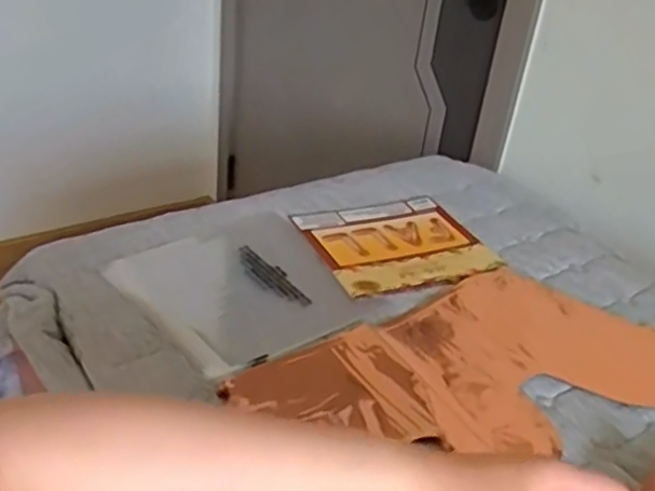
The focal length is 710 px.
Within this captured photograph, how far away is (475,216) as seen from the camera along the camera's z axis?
85.8cm

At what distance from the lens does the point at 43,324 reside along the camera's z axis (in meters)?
0.625

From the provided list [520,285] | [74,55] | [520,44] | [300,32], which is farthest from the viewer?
[300,32]

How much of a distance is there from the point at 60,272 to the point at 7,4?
1116 millimetres

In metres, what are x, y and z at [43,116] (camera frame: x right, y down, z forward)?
(-0.707, -0.323, 1.782)

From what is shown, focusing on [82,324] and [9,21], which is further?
[9,21]

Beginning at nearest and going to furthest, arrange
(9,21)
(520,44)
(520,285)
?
(520,285)
(520,44)
(9,21)

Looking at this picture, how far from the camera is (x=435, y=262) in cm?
76.0

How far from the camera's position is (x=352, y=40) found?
2.336 metres

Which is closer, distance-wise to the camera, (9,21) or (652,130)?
(652,130)

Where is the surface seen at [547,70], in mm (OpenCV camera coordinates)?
(340, -269, 1086)

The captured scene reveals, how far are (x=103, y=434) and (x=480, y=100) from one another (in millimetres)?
961

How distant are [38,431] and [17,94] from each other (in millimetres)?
1536

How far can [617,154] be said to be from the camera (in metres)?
1.026

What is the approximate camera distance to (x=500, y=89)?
1151 millimetres

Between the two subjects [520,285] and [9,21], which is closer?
[520,285]

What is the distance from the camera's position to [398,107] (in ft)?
8.080

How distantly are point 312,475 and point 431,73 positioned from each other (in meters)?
1.025

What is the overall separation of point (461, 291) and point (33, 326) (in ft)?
1.320

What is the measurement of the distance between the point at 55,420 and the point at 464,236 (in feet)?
1.791

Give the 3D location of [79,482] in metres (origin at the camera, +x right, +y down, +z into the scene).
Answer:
(-0.123, 0.118, 0.354)

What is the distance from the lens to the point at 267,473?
384mm

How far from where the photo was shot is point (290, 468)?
387mm
